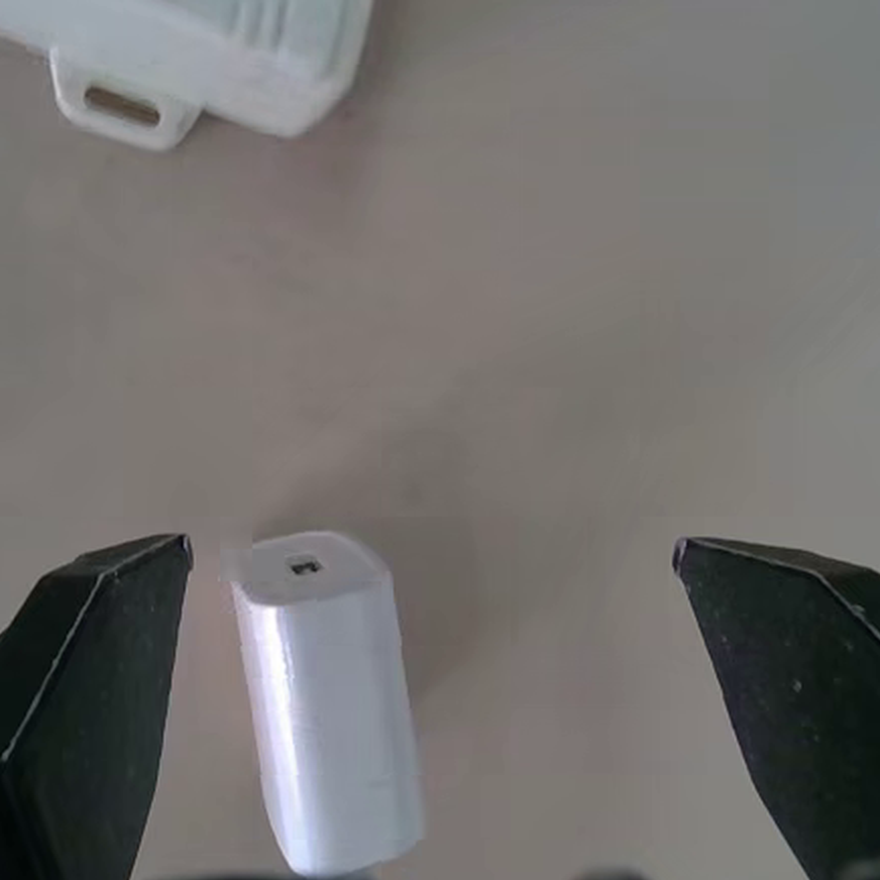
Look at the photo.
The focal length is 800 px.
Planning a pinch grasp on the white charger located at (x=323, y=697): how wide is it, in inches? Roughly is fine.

1 inch

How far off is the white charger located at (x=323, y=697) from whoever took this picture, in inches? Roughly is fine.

5 inches

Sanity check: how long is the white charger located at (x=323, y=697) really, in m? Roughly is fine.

0.06 meters

